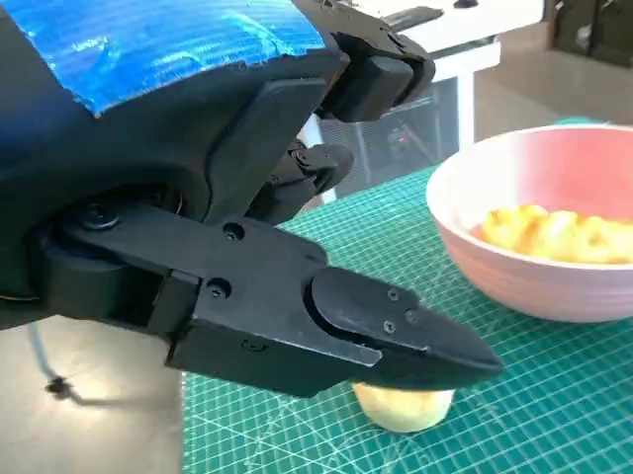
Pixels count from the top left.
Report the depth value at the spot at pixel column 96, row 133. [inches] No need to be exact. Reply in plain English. The camera sees the spot at pixel column 96, row 133 at a depth of 2 inches.
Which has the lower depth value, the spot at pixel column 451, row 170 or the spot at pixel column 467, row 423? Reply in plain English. Of the spot at pixel column 451, row 170 and the spot at pixel column 467, row 423, the one in front from the camera's view is the spot at pixel column 467, row 423.
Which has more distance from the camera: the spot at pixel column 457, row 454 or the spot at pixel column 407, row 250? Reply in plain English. Of the pair the spot at pixel column 407, row 250 and the spot at pixel column 457, row 454, the one farther out is the spot at pixel column 407, row 250.
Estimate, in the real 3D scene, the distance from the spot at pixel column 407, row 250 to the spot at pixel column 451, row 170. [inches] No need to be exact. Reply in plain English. The straight-line distance between the spot at pixel column 407, row 250 and the spot at pixel column 451, row 170 is 4 inches.
